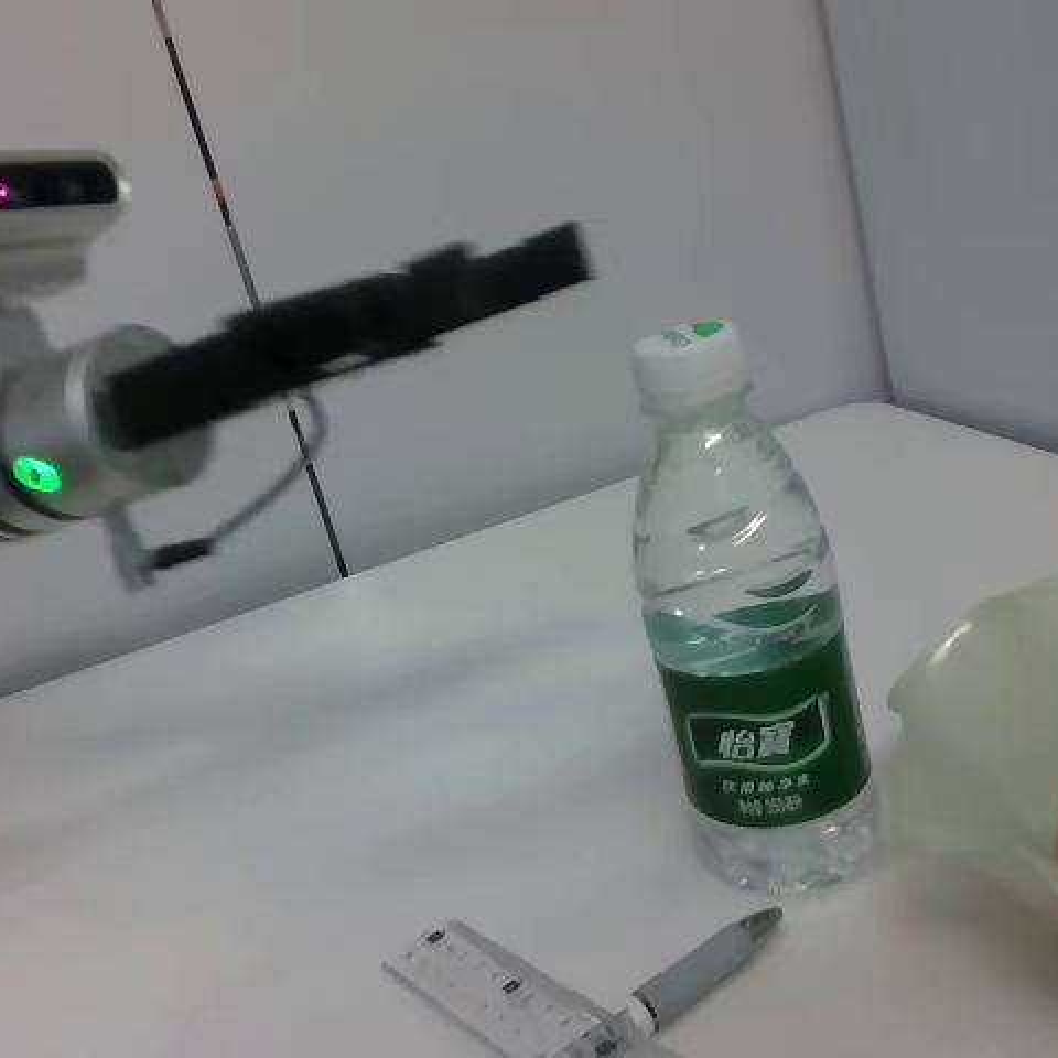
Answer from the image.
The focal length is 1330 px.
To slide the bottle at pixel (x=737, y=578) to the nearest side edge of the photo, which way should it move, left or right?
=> right
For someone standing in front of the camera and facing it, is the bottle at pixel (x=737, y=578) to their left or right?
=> left
